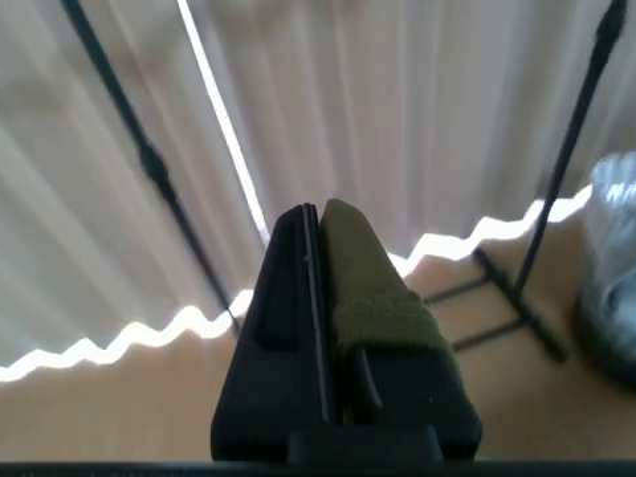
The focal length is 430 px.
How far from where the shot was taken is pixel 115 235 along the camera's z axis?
1040mm

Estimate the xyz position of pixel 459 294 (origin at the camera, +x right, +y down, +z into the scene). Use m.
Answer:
(0.411, 0.165, 1.303)

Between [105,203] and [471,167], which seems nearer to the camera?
[105,203]

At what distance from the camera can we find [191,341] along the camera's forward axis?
1328mm

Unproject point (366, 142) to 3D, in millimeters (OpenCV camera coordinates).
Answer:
(111, -229, 1031)

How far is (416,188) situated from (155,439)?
0.990 meters

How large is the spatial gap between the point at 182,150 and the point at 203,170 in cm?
6.5

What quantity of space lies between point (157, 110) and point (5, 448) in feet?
3.641

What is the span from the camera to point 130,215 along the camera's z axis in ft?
3.309

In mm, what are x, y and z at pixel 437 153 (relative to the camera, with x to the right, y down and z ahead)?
(299, -217, 1114)

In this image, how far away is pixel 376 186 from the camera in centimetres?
113.9

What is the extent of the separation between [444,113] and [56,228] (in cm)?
96.2

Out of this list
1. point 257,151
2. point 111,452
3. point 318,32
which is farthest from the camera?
point 111,452

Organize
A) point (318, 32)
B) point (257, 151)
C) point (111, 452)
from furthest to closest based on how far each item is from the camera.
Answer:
point (111, 452), point (257, 151), point (318, 32)

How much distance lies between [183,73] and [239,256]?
1.840 ft

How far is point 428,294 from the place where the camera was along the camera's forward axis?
1314 millimetres

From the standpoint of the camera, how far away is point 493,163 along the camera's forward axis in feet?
3.863

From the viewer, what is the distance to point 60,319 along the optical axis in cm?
120.7

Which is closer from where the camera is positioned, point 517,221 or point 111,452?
point 111,452

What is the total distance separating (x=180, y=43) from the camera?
73.5cm

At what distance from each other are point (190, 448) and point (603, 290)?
1.029 meters

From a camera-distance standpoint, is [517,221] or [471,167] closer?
[471,167]

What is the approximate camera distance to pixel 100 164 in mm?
884
